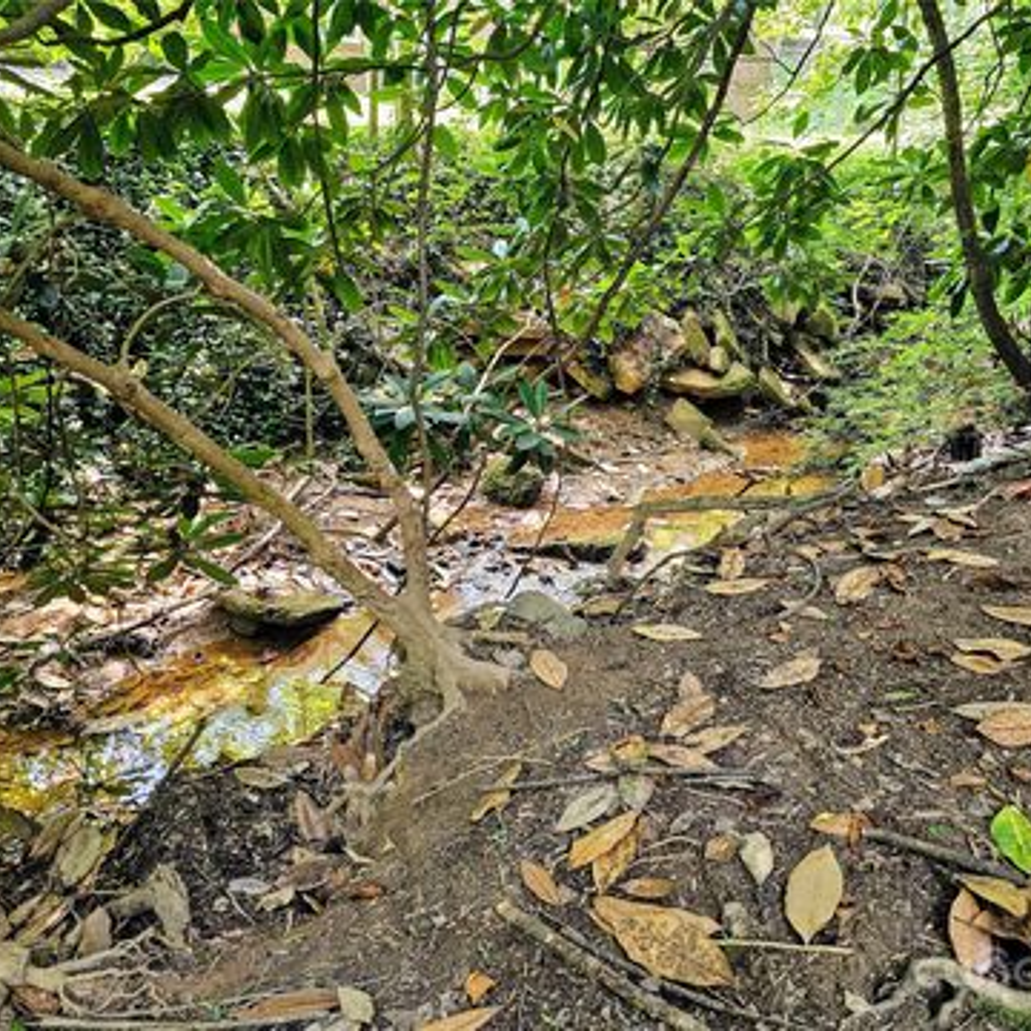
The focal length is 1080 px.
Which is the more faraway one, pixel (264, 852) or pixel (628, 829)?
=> Pixel (264, 852).
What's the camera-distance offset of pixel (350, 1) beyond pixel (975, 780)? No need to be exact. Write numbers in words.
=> Twenty-two centimetres.
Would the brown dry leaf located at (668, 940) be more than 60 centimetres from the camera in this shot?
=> Yes.
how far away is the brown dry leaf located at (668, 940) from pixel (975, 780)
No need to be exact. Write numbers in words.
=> Forty-three centimetres.
